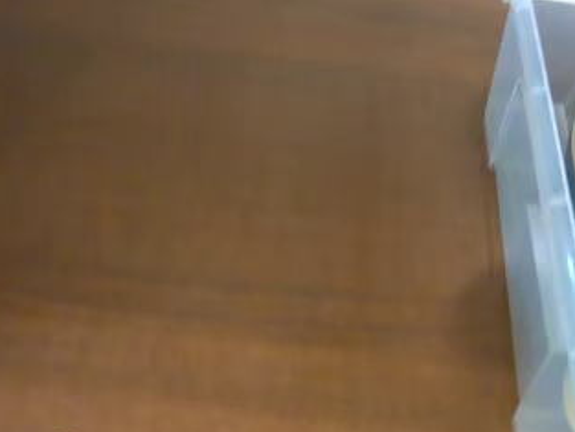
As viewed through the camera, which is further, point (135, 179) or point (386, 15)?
point (386, 15)

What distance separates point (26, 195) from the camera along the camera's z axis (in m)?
0.451

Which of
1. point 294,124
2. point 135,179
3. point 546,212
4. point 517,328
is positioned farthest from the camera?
point 294,124

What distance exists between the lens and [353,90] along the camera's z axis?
52.1 cm

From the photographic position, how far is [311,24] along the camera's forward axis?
576 millimetres

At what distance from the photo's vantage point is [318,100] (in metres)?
0.514

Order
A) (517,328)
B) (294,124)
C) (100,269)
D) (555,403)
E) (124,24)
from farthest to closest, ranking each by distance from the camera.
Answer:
(124,24)
(294,124)
(100,269)
(517,328)
(555,403)

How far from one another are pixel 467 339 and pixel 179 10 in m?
0.402

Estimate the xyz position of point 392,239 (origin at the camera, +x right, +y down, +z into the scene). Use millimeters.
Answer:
(77, 17, 428)

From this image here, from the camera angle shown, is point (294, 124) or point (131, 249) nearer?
point (131, 249)

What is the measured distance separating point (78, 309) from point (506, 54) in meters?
0.342

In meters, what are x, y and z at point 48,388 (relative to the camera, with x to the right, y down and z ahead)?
(-0.138, 0.102, 0.366)

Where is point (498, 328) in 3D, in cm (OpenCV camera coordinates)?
(14.2, 7.5, 38.4)

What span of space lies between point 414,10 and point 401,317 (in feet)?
1.131

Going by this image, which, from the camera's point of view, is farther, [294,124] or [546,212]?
[294,124]

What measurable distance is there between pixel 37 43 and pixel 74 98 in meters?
0.079

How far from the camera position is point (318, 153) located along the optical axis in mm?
478

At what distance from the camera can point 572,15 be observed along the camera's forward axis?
419 millimetres

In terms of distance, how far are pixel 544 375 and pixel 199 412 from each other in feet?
0.655

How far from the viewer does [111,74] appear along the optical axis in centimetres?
53.0

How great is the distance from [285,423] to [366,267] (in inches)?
4.81

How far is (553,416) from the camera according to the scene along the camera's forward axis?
0.299 metres

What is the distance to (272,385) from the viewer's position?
0.363 meters
